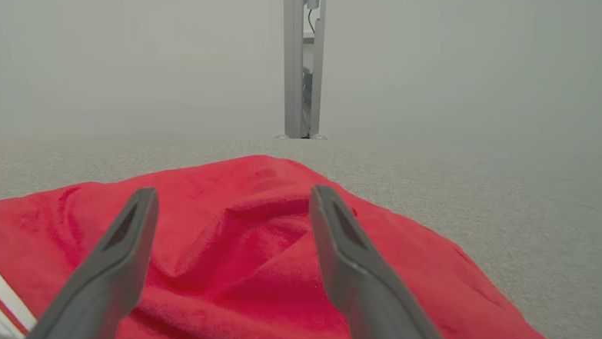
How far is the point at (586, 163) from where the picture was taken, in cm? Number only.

44.4

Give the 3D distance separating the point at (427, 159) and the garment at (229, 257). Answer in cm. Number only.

27.7

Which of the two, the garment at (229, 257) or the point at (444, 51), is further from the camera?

point at (444, 51)

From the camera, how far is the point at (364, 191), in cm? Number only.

36.5

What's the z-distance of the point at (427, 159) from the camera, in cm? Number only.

44.2

